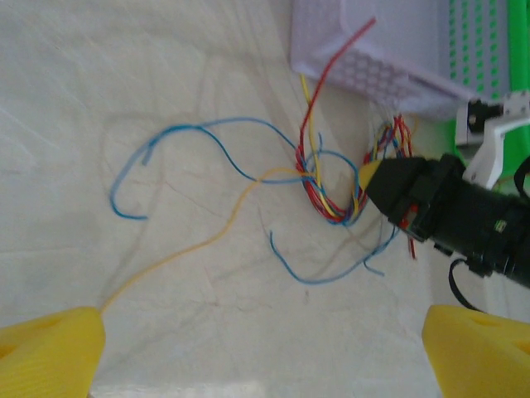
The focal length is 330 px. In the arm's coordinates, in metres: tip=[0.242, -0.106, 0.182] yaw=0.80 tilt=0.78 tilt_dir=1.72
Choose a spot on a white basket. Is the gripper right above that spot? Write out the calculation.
White basket: pixel (398, 62)
Where the gripper would land: (142, 277)
Offset right in the image ~ 0.175 m
Offset up in the image ~ 0.171 m
Image right, in the arm's axes = (cos(yaw), sin(yaw)) = (cos(0.80), sin(0.80)) = (0.697, 0.717)
Image up, in the arm's axes = (-sin(yaw), cos(yaw)) = (-0.717, 0.697)
Move = offset right * image right + offset up * image up = 0.175 * (0.697, 0.717) + 0.171 * (-0.717, 0.697) = (-0.001, 0.245) m
New position = tip + move = (0.242, -0.106) + (-0.001, 0.245) = (0.241, 0.139) m
Length of the move = sqrt((-0.001)**2 + 0.245**2) = 0.245 m
Lined up (within 0.02 m)? 0.245 >= 0.02, so no
